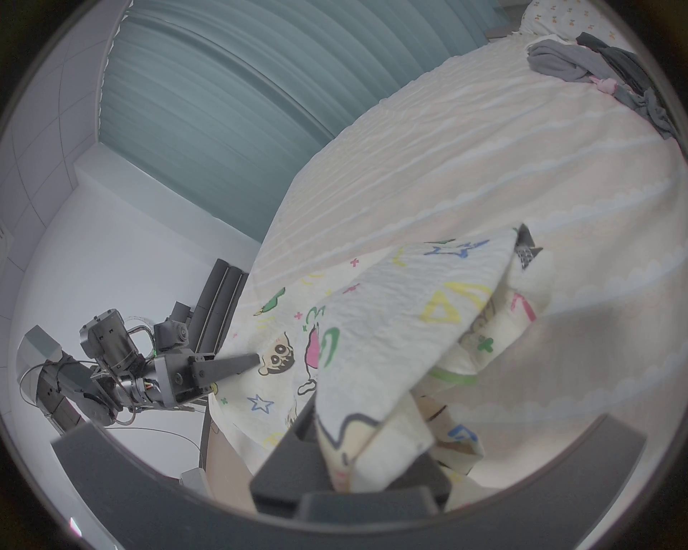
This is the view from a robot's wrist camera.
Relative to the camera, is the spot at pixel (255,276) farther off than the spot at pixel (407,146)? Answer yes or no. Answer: yes
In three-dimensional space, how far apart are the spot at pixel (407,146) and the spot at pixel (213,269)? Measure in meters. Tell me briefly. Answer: That's roughly 2.26 m.
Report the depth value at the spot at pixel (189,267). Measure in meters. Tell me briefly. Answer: The camera is 1.87 m from the spot at pixel (189,267).
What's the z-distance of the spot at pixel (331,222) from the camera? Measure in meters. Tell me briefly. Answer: Roughly 0.42 m.
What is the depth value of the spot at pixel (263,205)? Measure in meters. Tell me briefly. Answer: Estimated at 1.82 m.
